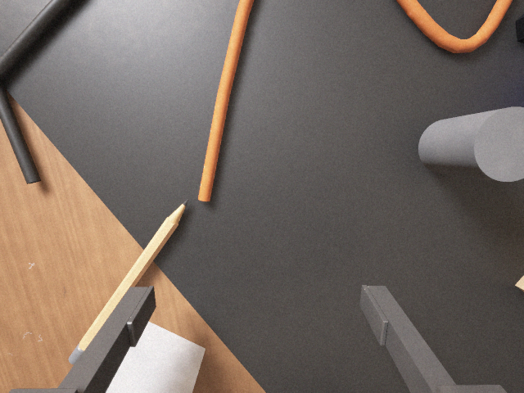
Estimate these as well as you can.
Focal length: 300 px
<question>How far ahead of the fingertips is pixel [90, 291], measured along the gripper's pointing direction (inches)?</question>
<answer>1.0 in</answer>
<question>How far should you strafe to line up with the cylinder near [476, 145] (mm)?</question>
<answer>right 82 mm</answer>
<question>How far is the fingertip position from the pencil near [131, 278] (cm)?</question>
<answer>7.0 cm</answer>
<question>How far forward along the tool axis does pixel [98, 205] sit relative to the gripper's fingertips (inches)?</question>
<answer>1.3 in</answer>
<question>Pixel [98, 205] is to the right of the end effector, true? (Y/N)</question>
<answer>N</answer>
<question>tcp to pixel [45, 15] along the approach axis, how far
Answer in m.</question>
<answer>0.037 m</answer>
